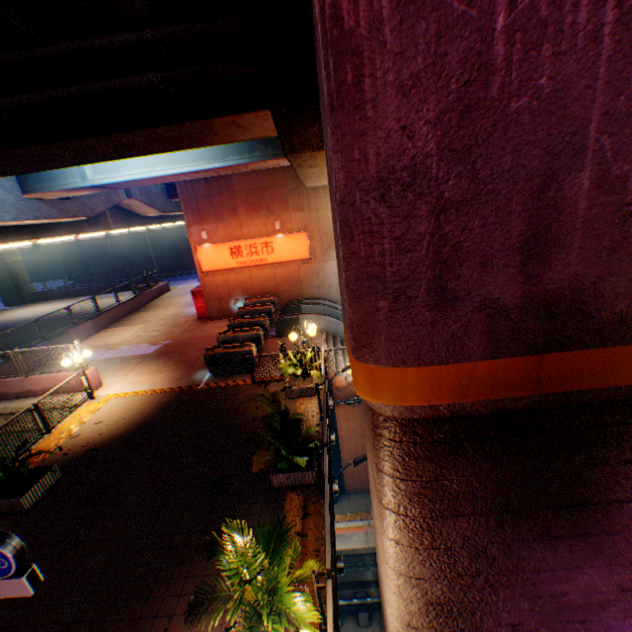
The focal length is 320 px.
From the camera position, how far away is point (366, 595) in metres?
11.5

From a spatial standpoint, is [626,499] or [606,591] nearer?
[626,499]

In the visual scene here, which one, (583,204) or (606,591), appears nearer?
(583,204)

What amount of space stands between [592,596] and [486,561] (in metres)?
1.22

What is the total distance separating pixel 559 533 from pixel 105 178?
13.9 m

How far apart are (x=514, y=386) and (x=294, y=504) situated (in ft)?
20.3

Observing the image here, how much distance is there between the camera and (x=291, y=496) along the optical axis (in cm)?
710

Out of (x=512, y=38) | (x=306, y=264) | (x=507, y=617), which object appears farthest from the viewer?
(x=306, y=264)

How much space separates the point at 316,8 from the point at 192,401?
11.7 meters

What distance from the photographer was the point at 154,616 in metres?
5.25

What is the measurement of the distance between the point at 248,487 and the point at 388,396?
6.59 metres

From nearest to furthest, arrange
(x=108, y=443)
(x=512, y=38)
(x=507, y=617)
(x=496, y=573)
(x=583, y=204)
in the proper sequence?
1. (x=512, y=38)
2. (x=583, y=204)
3. (x=496, y=573)
4. (x=507, y=617)
5. (x=108, y=443)

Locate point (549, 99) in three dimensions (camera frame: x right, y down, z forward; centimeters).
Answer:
(123, -114, 167)

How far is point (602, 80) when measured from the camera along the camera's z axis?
164 cm

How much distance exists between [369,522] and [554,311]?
13640 millimetres

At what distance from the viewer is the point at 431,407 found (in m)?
2.32

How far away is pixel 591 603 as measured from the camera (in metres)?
3.10

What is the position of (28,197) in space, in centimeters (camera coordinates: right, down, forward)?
(-1025, -424, 1125)

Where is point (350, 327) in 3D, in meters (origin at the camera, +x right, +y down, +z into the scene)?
(0.25, 0.08, 2.36)

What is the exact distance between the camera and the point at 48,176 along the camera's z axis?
1070 centimetres

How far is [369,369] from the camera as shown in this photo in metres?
2.33

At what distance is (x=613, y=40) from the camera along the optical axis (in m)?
1.58

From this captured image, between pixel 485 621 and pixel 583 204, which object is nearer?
pixel 583 204
